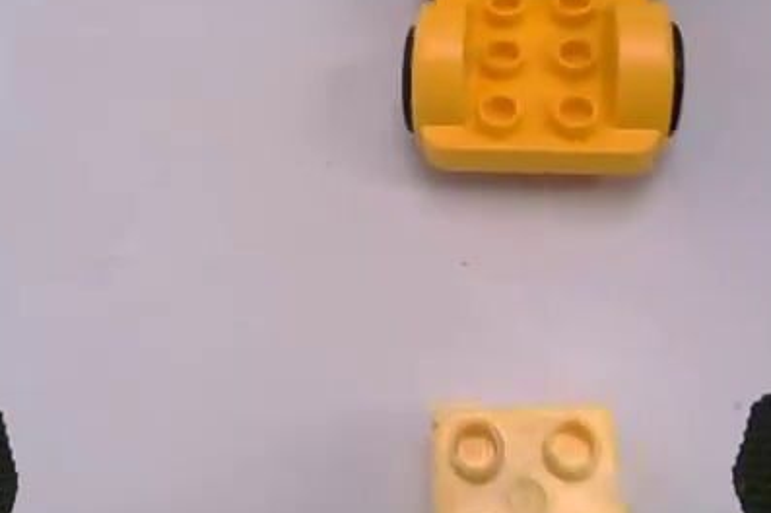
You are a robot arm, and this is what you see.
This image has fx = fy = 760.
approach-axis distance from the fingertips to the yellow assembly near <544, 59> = 9.6 centimetres
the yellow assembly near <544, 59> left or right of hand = right
